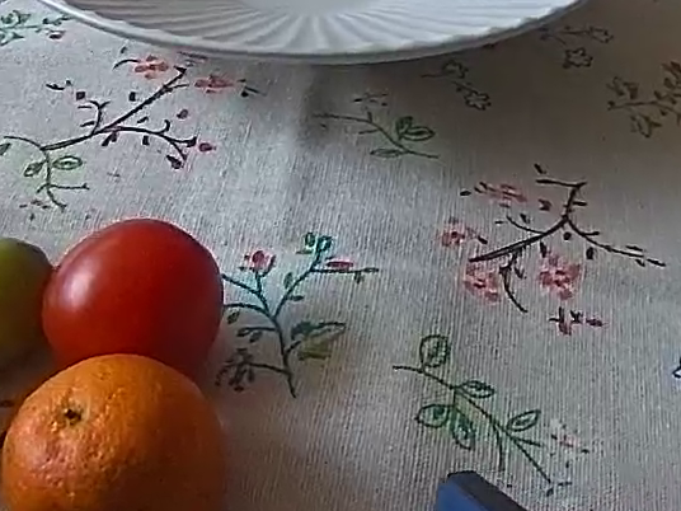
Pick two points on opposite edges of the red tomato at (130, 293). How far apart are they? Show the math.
True size ≈ 3.6 cm
Opposite edges: (47, 284), (222, 305)
Size in the image = √((222 - 47)² + (305 - 284)²) = 176 px
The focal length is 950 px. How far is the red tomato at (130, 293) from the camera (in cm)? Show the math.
Distance from the camera = focal length × true size / size in the image = 950 × 3.6 / 176 = 19.4 cm
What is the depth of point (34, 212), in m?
0.240
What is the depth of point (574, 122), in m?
0.254
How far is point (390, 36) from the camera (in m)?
0.229
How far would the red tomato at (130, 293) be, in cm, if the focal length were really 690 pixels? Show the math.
Distance from the camera = focal length × true size / size in the image = 690 × 3.6 / 176 = 14.1 cm
